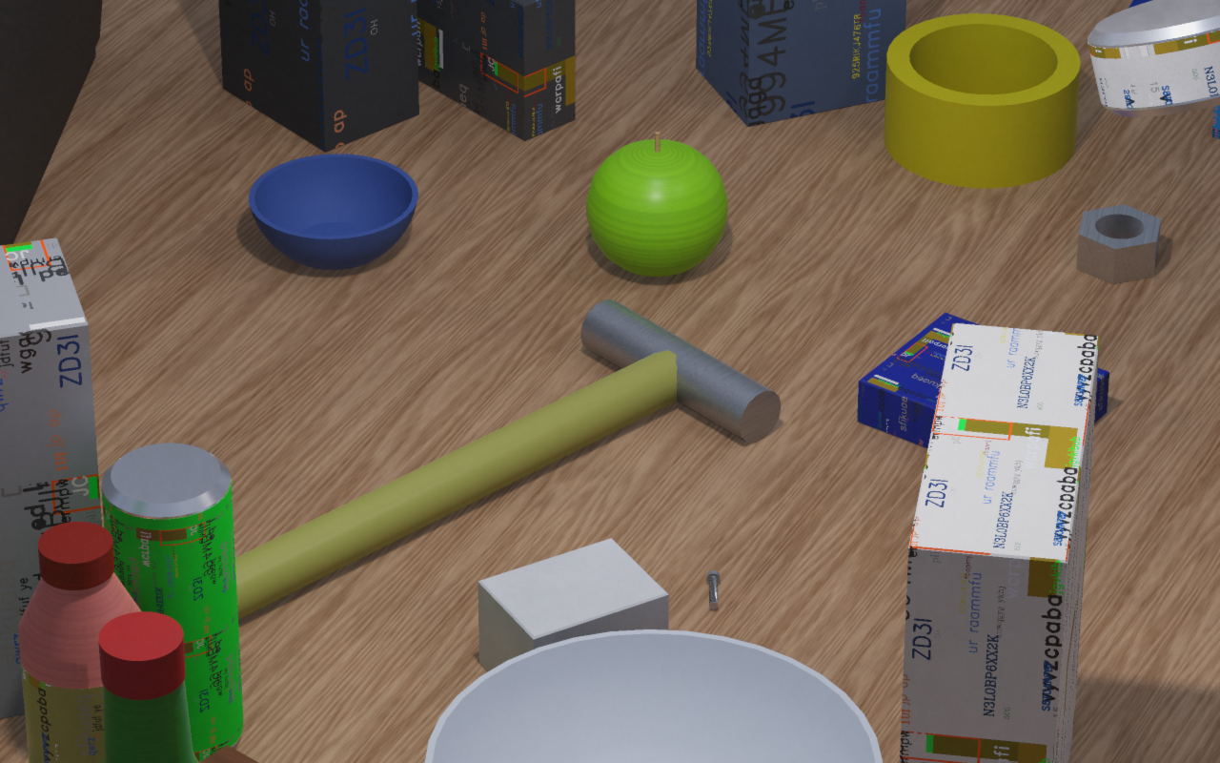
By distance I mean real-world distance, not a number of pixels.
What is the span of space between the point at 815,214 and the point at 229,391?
0.330m

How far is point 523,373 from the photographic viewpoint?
2.233 meters

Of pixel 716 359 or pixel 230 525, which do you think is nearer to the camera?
pixel 230 525

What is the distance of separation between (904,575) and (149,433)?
0.366 m

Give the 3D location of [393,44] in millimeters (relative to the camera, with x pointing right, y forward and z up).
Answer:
(-112, 2411, 174)

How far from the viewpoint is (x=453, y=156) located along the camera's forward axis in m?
2.409

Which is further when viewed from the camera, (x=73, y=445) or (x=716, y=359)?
(x=716, y=359)

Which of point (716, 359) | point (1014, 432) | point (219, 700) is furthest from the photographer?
point (716, 359)

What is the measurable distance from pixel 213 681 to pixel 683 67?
64.9 cm

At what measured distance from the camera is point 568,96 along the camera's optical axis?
243.0 centimetres

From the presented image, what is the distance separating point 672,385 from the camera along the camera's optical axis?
2.192m

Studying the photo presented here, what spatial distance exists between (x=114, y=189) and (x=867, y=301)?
1.291 ft

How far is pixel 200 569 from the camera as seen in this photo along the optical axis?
191.6 cm

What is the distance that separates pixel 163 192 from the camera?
2.378 meters

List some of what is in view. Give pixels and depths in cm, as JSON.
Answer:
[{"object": "box", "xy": [1000, 550], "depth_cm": 176.1}, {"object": "bottle", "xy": [69, 643], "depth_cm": 187.6}]

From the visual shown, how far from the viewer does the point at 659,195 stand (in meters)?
2.267

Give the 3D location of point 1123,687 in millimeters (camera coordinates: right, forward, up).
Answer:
(222, 2019, -132)

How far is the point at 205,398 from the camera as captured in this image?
221.4cm
